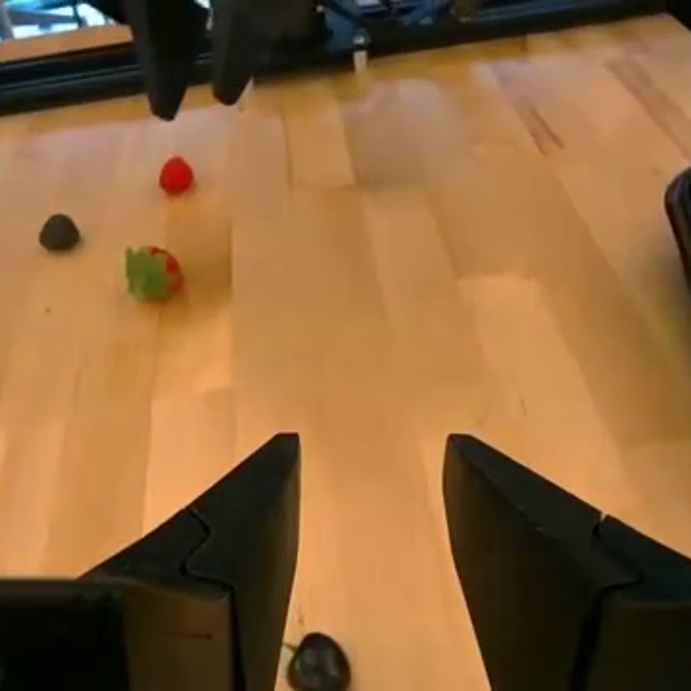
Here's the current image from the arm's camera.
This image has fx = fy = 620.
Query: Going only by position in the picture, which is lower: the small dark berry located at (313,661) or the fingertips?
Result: the small dark berry located at (313,661)
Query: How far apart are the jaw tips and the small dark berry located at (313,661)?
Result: ~18.4 cm
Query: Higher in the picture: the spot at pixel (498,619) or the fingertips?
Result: the fingertips
